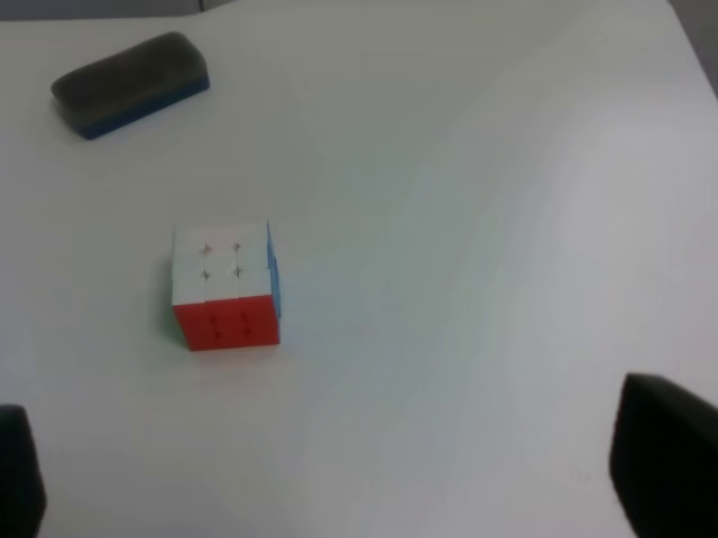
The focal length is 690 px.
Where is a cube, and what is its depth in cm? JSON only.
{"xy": [226, 271], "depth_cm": 37.8}
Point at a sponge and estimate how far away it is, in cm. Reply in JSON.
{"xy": [130, 84], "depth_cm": 51.4}
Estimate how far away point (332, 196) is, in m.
0.472
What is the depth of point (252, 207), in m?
0.467
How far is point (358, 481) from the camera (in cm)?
35.9
